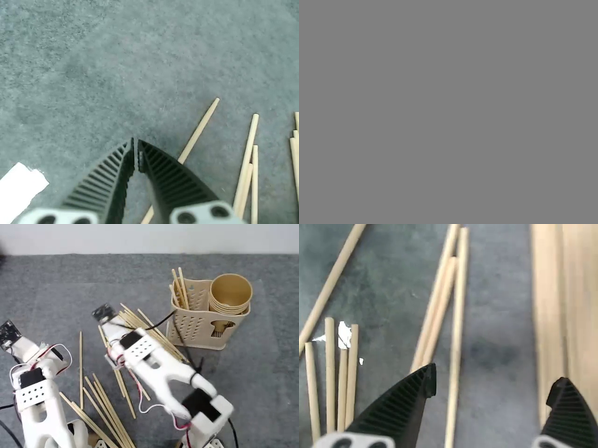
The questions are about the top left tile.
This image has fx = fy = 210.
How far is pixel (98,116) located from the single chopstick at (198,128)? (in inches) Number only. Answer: 3.8
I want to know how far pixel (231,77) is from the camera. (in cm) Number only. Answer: 22.8
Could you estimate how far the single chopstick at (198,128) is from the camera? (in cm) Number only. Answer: 20.9
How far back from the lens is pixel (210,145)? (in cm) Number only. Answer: 21.0
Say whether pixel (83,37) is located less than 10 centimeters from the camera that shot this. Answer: no
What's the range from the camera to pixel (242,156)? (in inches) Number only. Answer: 8.5
